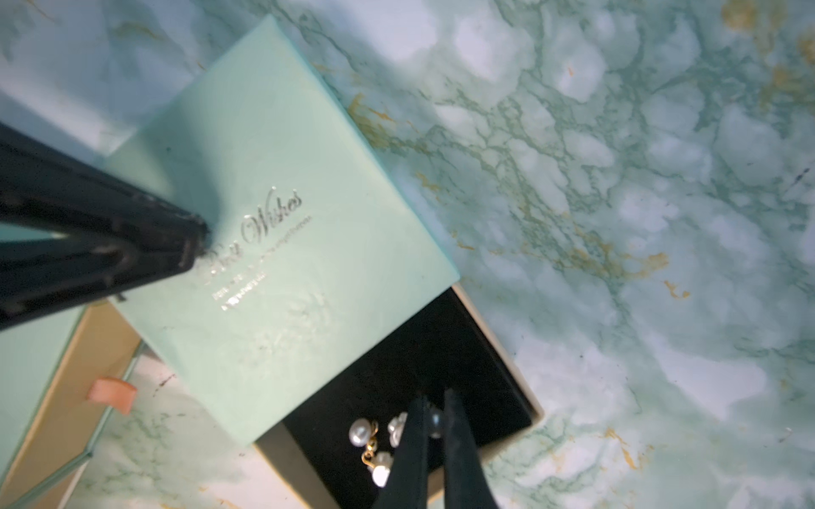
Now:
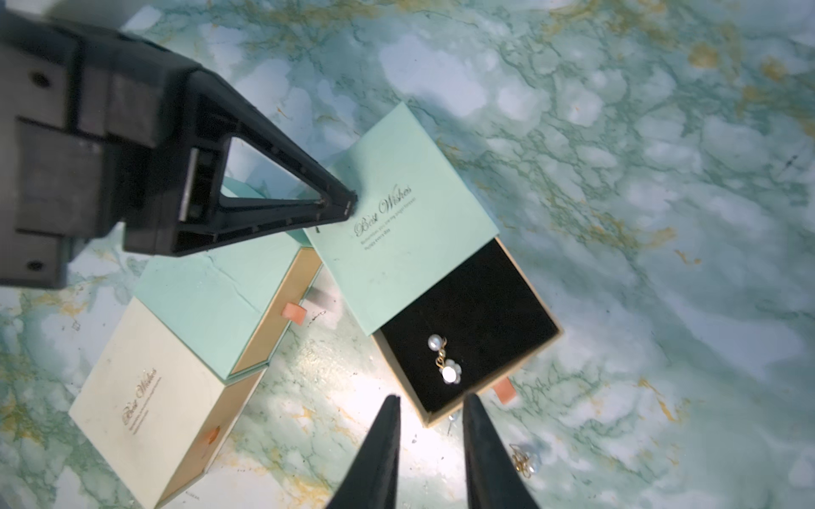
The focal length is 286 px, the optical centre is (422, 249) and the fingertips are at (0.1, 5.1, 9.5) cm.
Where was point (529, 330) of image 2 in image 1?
[494, 418]
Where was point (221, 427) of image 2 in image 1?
out of view
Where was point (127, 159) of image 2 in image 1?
out of view
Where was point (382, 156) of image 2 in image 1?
[244, 129]
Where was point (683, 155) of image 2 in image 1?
[692, 157]
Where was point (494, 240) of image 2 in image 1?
[450, 290]
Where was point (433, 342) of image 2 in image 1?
[356, 434]
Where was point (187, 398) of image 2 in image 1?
out of view
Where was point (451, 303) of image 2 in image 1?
[383, 373]
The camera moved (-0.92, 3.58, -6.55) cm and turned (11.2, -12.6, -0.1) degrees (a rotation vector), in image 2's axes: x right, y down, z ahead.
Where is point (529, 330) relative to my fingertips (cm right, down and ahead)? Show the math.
Match in image 1: (494, 418)
Lens distortion: small
Corrected for the turn = (494, 418) rotated by (-11.2, 12.6, 0.1) degrees = (585, 527)
Disparity in y = 527 − 330 = 197 px
Pixels from centre = 527 − 249 = 278 px
Depth = (focal length × move down − pixels from centre × move ahead) ÷ disparity = (286 × 3.58 − 278 × (-6.55)) ÷ 197 = (1023.88 − (-1820.9)) ÷ 197 = 2844.78 ÷ 197 = 14.4 cm
Right of the camera ≈ 5.4 cm
Down from the camera ≈ 3.8 cm
Offset = (right, down, depth) − fingertips = (5.4, 3.8, 14.4) − (0.1, 5.1, 9.5) = (5.3, -1.3, 4.9) cm
Would the fingertips close on that exact spot? no
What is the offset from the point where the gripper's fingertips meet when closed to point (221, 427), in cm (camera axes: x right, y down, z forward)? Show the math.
Match in image 1: out of view, so can't triangulate
Depth by eye ≈ 19.5 cm
Right of the camera ≈ -13.9 cm
Down from the camera ≈ 11.4 cm
Offset = (right, down, depth) − fingertips = (-13.9, 11.4, 19.5) − (0.1, 5.1, 9.5) = (-14.0, 6.3, 10.0) cm
Would the fingertips close on that exact spot? no
